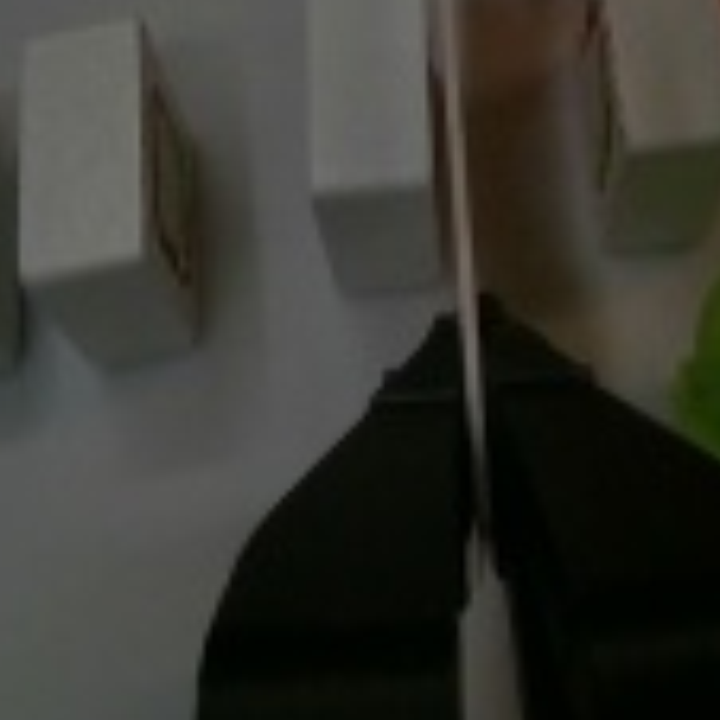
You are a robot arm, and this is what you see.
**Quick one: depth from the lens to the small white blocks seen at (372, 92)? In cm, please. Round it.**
20cm

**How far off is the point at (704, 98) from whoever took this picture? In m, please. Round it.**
0.18m

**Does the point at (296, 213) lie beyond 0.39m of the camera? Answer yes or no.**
no

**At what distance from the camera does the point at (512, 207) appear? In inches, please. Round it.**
9in

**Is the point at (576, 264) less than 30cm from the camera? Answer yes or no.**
yes

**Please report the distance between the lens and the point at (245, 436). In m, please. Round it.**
0.22m

